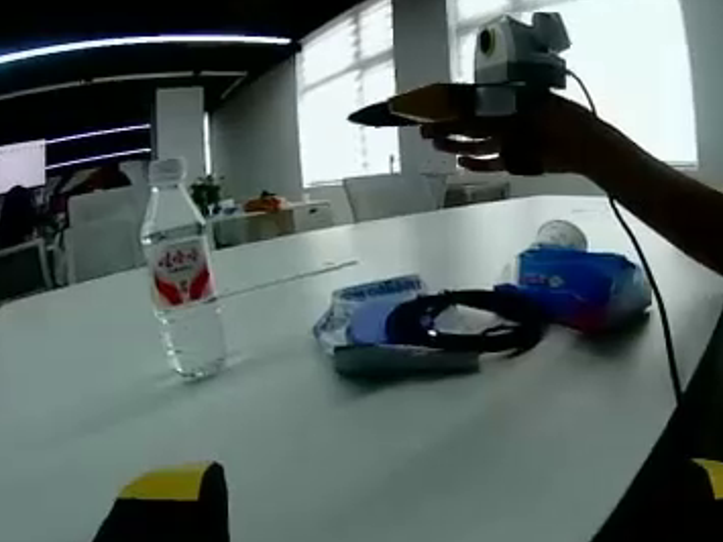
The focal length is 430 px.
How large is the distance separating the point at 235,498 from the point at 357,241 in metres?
0.821

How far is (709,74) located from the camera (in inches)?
60.15

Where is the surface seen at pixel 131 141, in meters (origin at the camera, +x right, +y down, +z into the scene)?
(-3.720, -1.911, 5.852)

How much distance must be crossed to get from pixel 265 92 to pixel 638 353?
5.962 m

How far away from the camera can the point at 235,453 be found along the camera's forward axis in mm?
228

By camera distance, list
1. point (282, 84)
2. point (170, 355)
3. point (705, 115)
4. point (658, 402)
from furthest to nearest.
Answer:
point (282, 84) → point (705, 115) → point (170, 355) → point (658, 402)

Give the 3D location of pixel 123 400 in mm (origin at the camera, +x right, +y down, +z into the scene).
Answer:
(-204, 103, 307)

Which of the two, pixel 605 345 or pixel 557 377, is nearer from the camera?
pixel 557 377

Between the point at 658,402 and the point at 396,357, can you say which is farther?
the point at 396,357

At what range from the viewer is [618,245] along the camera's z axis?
636 millimetres

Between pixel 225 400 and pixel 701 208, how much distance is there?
40.7cm

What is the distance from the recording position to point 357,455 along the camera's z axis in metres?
0.216

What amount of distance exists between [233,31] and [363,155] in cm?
210.5

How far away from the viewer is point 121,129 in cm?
567.2

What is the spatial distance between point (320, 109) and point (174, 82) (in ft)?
8.985

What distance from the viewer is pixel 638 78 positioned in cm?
190.4

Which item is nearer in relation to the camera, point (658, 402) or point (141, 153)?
point (658, 402)

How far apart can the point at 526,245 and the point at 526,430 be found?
1.880 ft

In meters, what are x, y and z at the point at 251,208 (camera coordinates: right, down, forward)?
(-1.000, -0.537, 3.757)

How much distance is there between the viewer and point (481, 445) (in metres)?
0.206

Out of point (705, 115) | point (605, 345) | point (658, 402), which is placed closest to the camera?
point (658, 402)

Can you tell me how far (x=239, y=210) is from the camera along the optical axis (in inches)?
146.65

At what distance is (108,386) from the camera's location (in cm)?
33.3
